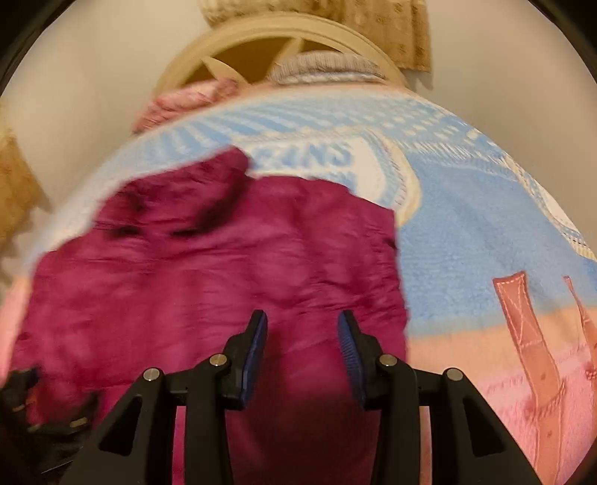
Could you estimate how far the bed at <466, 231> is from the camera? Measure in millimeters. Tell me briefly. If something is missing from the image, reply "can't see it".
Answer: 193 mm or so.
